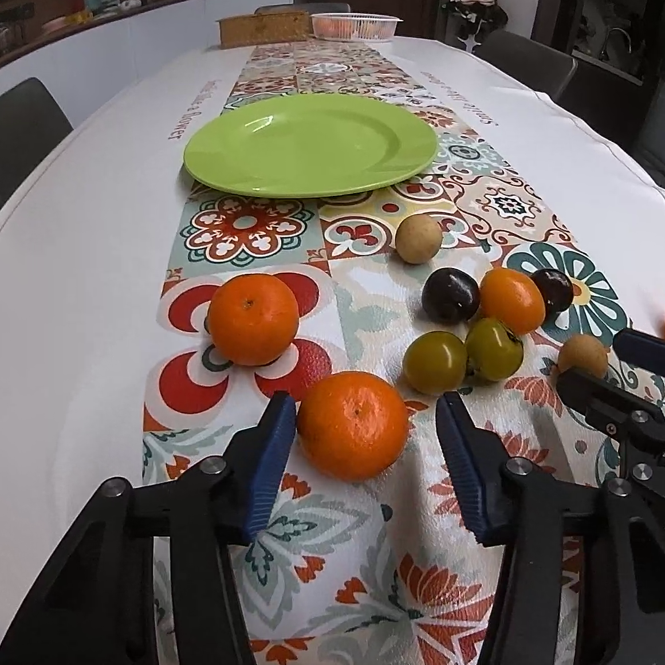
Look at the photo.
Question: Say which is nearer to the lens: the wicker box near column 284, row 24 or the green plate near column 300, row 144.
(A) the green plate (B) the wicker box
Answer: (A) the green plate

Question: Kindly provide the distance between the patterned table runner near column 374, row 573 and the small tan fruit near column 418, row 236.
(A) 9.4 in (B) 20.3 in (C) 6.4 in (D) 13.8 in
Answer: (C) 6.4 in

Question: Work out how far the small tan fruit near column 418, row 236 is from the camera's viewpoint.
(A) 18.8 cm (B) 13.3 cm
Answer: (A) 18.8 cm

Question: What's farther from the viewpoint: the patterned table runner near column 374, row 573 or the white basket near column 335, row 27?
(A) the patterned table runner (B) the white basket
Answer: (B) the white basket

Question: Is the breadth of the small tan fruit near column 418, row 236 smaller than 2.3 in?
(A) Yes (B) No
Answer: (A) Yes

